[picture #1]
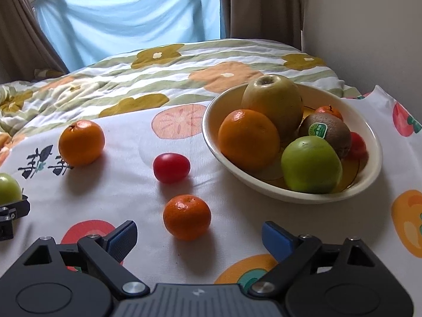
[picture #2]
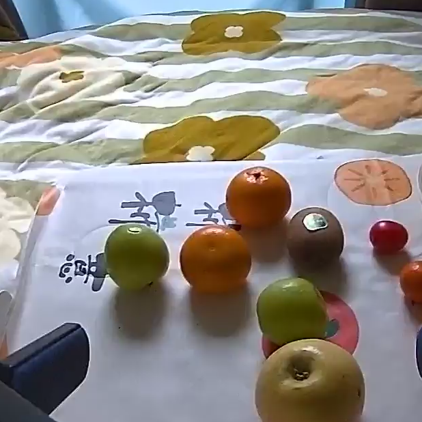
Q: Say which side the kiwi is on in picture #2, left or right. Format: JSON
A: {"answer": "right"}
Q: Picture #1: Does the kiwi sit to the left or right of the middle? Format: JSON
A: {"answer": "right"}
